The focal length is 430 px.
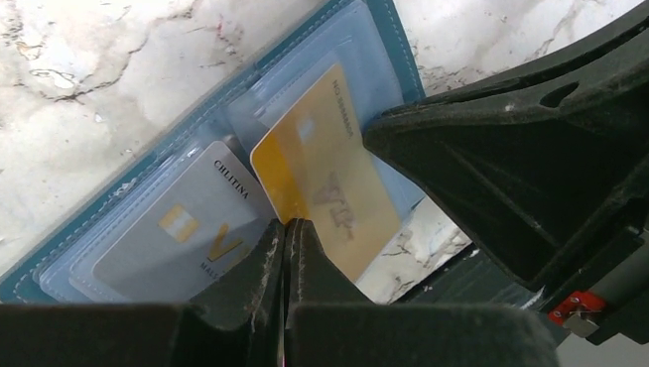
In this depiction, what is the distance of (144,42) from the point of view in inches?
5.18

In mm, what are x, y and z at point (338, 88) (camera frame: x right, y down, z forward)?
(5, -35, 158)

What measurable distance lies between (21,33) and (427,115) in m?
0.12

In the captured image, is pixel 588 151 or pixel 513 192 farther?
pixel 513 192

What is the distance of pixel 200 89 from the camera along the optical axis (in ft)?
0.47

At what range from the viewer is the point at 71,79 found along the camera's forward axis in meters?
0.12

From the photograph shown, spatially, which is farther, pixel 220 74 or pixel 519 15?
pixel 519 15

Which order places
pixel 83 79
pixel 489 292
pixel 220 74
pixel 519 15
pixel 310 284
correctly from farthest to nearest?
pixel 489 292 > pixel 519 15 > pixel 220 74 > pixel 83 79 > pixel 310 284

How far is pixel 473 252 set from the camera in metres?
0.24

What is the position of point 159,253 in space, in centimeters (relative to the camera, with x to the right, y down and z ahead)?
(-5.2, 2.2, 13.3)

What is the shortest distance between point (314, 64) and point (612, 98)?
0.09m

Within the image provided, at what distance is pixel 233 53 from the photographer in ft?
0.48

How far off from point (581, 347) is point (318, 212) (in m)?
0.28

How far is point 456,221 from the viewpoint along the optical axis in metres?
0.15

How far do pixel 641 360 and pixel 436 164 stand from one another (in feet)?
1.25

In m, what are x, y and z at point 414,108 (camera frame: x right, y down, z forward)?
(0.032, -0.027, 0.153)

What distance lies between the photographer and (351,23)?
0.16m

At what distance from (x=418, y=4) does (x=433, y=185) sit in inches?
3.13

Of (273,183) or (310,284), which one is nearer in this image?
(310,284)

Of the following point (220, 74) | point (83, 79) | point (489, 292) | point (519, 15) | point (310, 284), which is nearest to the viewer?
point (310, 284)

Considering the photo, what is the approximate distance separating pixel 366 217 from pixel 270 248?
0.261 ft

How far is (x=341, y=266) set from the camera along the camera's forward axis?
0.592 feet

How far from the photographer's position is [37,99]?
0.397 feet
